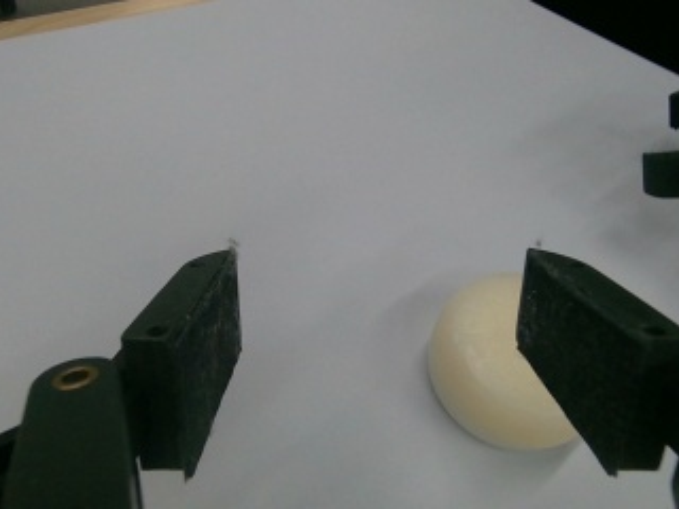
Compute the depth of the spot at (389, 476) in camera coordinates.
Answer: 16.6 centimetres
Compute the depth of the spot at (75, 132) in camera coordinates.
Answer: 26.2 centimetres
Compute the depth of the spot at (158, 128) in camera coordinates.
Answer: 27.2 centimetres
Compute the depth of the spot at (251, 109) in camera coordinates.
Answer: 29.4 centimetres
Compute the depth of the spot at (542, 234) in camera coordinates.
Answer: 25.2 centimetres
